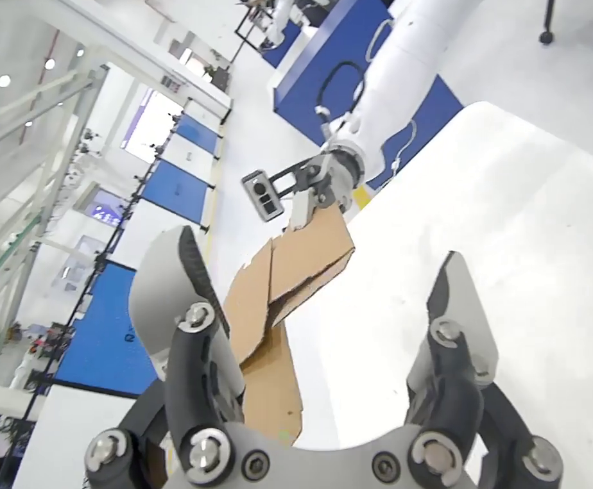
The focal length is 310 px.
Tell me which of pixel (131,239) and pixel (65,96) sits nearer to the lens.
pixel (131,239)
How far away from the viewer does the carton sit?
about 0.25 metres
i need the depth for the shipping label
I can't tell, because I don't see any shipping label.
What's the camera's distance to pixel (547,209)?
about 0.42 metres
